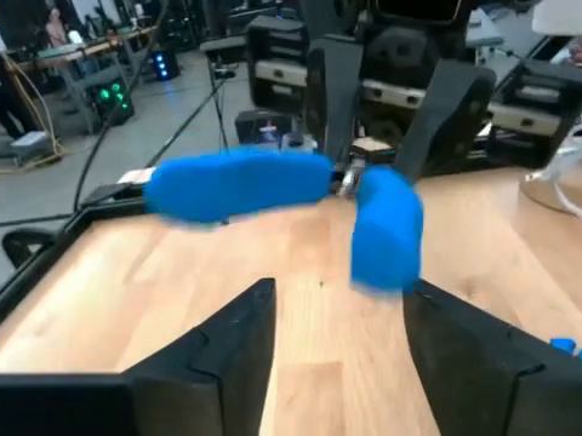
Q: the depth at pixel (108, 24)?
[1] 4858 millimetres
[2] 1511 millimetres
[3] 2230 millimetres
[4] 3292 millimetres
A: [1]
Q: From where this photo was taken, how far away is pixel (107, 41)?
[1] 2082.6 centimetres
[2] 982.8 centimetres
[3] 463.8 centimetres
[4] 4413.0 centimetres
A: [3]
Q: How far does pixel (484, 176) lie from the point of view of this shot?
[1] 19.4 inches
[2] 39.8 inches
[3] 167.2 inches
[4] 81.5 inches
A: [1]
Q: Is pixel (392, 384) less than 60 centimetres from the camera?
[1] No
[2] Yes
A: [2]
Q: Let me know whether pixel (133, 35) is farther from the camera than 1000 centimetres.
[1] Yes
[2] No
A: [2]
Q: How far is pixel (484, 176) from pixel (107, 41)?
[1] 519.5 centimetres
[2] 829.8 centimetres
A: [1]
